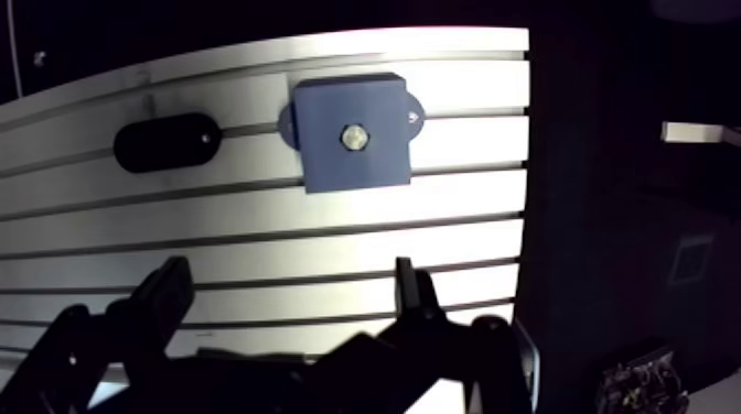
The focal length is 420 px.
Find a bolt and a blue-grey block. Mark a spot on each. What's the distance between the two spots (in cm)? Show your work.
Bolt: pixel (356, 137), depth ≈ 27.7 cm
Blue-grey block: pixel (337, 102), depth ≈ 26.9 cm
Difference in the image plane ≈ 2.5 cm
Depth difference = 27.7 - 26.9 = 0.8 cm
Total distance = sqrt(difference in the image plane^2 + depth difference^2) = sqrt(2.5^2 + 0.8^2) = 2.6 cm
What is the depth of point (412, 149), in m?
0.36
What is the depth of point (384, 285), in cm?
40.8
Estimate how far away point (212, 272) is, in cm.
39.3
